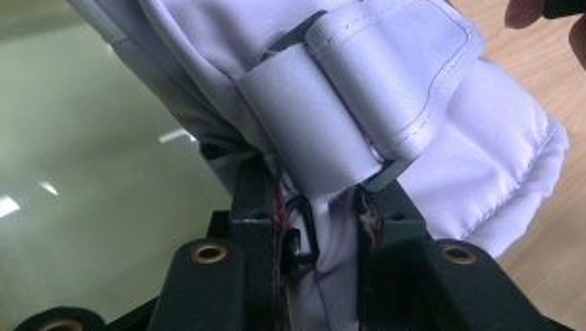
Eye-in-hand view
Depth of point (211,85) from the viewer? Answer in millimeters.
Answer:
88 millimeters
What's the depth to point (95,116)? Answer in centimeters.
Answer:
24.9 centimeters
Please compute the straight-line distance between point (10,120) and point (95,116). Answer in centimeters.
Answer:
4.5 centimeters
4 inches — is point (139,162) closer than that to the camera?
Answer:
no
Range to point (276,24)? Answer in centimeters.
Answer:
8.9 centimeters
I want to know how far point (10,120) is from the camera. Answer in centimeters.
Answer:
22.7 centimeters
